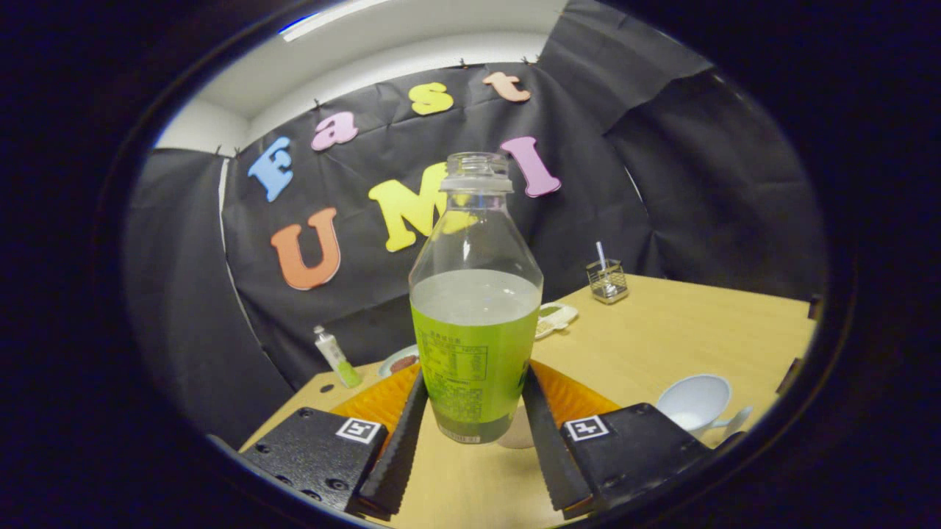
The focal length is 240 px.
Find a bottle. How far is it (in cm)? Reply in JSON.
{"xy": [475, 278], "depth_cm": 9.1}
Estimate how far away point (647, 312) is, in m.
0.380
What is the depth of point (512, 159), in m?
0.760
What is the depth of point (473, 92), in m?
0.730
